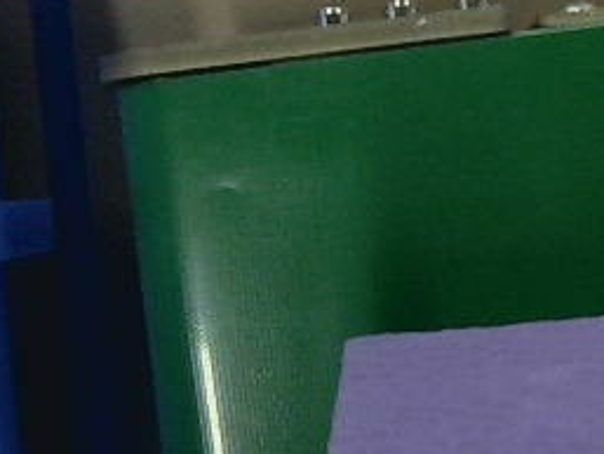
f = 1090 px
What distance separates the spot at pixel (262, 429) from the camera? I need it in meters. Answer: Roughly 0.217 m
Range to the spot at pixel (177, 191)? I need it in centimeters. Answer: Roughly 21.7 cm
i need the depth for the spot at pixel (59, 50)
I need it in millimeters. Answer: Roughly 291 mm
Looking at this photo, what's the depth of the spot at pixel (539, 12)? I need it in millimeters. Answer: Roughly 275 mm
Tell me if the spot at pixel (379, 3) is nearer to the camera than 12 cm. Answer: No
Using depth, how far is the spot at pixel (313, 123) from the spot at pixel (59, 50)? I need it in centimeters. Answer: Roughly 10.4 cm
